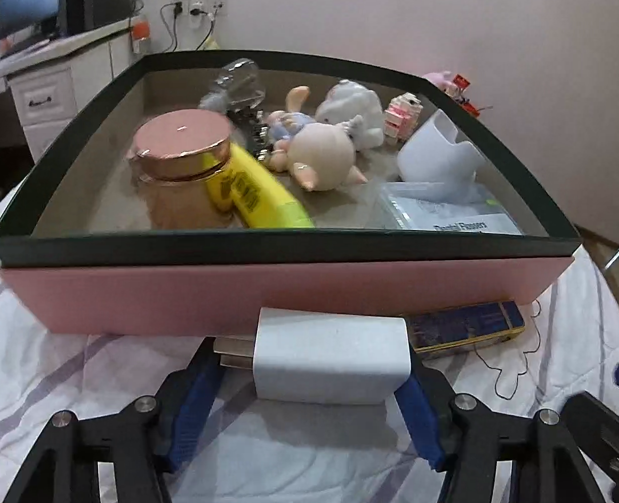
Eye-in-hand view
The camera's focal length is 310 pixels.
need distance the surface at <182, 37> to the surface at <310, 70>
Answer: 114.9 cm.
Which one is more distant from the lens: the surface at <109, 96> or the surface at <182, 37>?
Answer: The surface at <182, 37>.
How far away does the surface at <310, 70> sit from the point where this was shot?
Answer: 25.5 cm.
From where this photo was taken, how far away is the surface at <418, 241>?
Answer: 9.8 cm.
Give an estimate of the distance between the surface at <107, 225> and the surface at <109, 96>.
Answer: 9.5 cm.
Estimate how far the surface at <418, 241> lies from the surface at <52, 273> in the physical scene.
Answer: 12.4 cm.
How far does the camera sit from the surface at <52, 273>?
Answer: 7.6 cm.
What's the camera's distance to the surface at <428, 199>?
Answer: 15.2 cm.
